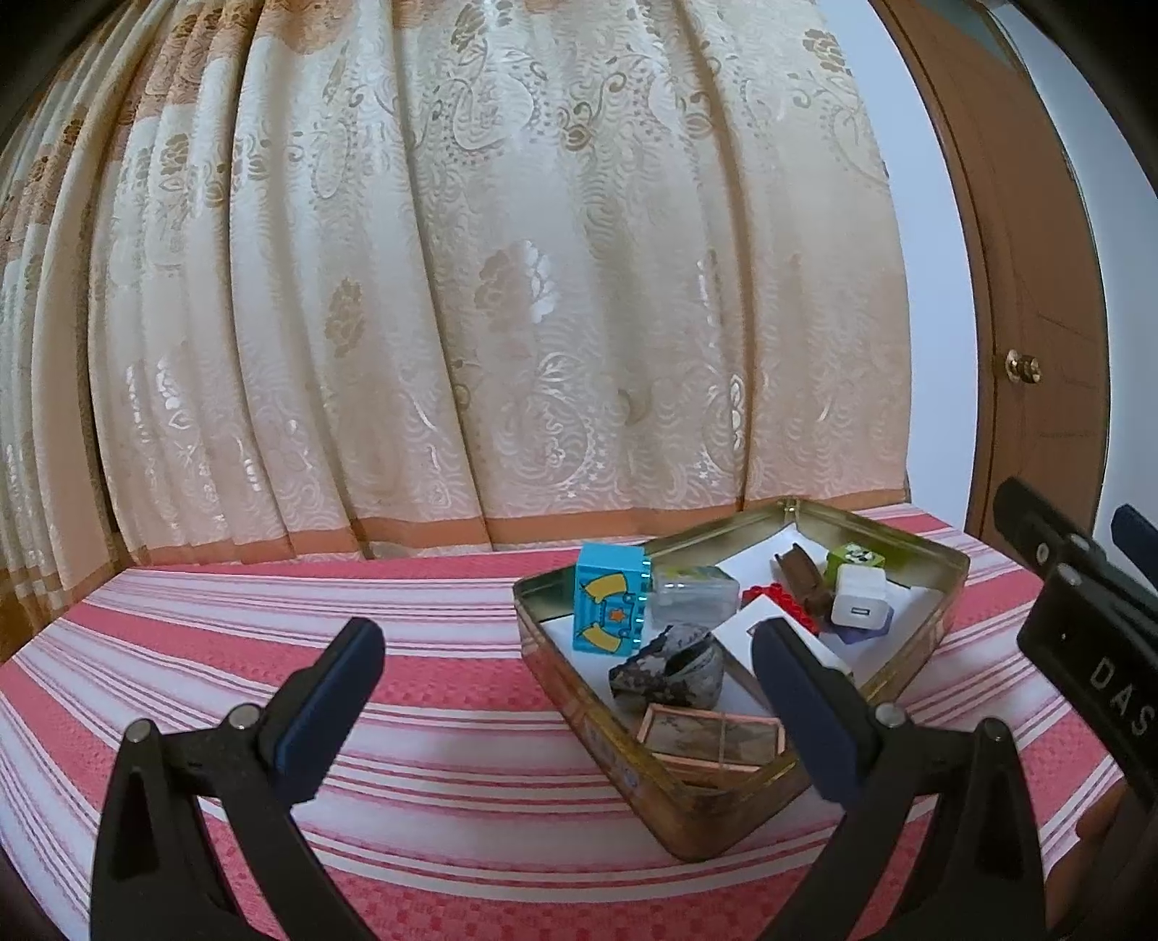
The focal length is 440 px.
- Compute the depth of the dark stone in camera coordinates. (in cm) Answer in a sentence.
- It's roughly 20.3 cm from the lens.
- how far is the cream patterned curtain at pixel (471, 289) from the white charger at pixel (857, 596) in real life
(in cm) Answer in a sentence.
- They're about 40.5 cm apart.
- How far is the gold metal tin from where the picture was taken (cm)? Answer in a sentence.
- It's 11.6 cm away.
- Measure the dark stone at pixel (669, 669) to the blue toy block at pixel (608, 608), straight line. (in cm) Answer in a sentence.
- The distance is about 6.0 cm.
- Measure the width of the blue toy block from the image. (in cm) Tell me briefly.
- 4.2 cm wide.
